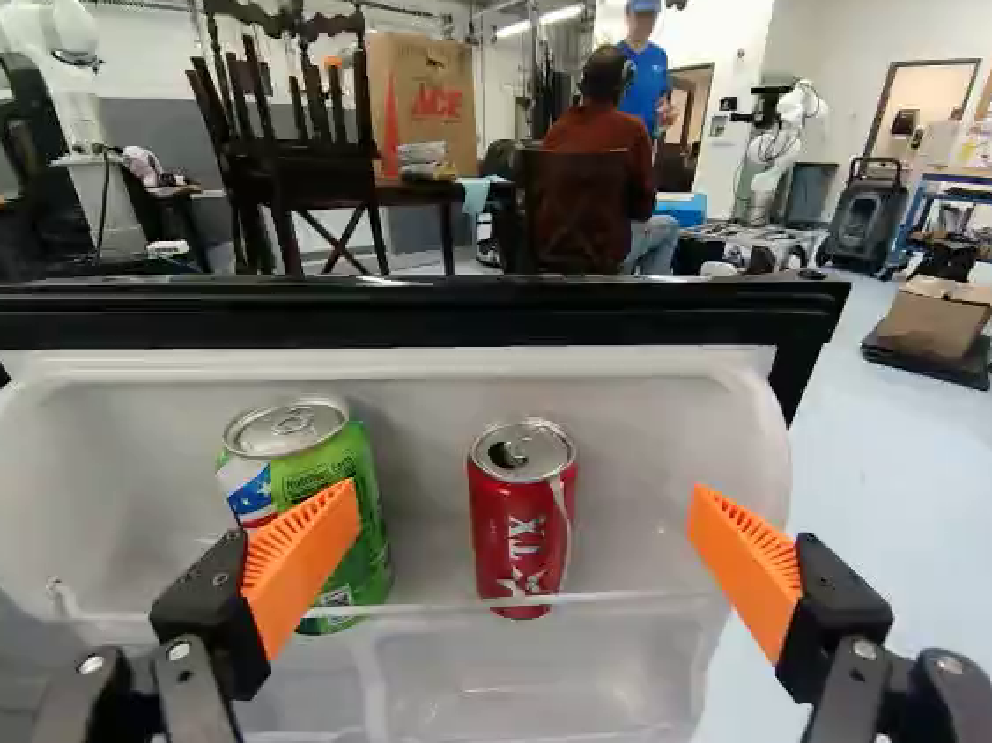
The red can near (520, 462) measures 51 mm across.
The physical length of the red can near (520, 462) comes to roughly 89 mm.
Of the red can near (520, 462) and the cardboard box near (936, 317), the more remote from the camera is the cardboard box.
